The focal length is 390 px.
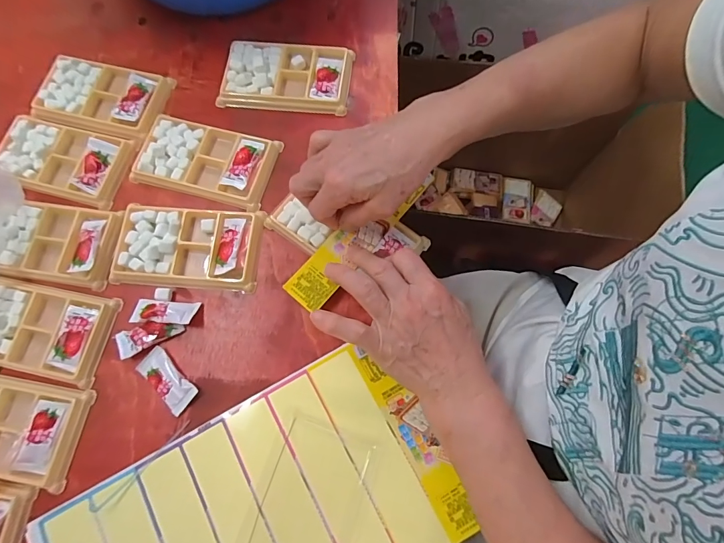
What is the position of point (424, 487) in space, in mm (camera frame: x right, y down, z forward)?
(50, 173, 313)

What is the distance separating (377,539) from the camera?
303 mm

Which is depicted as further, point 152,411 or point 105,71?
point 105,71

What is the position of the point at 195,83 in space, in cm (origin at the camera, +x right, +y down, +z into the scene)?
(-18.3, -20.7, 43.0)

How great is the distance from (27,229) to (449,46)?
26.56 inches

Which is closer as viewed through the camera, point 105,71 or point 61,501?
point 61,501

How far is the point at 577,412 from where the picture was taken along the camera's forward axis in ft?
0.872

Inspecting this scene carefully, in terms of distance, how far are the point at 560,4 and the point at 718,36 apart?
0.450 metres

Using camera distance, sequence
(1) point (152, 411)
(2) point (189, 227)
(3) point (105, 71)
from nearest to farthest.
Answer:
(1) point (152, 411), (2) point (189, 227), (3) point (105, 71)

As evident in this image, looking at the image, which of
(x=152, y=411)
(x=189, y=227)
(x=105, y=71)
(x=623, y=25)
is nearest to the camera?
(x=623, y=25)

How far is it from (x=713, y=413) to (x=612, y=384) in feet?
0.213

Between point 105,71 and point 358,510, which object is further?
point 105,71

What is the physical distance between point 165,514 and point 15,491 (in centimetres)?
12.4

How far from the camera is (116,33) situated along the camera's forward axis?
17.77 inches

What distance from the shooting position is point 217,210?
384 millimetres

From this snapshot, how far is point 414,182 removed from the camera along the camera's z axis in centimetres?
29.7

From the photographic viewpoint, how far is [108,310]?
358 millimetres

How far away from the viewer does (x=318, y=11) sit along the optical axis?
0.447 m

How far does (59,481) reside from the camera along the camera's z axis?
0.322m

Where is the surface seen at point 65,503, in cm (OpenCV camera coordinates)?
(-24.3, 19.0, 32.0)

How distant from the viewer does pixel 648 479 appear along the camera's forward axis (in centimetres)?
19.4

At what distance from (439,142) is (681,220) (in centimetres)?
15.6

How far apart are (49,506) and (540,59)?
533mm
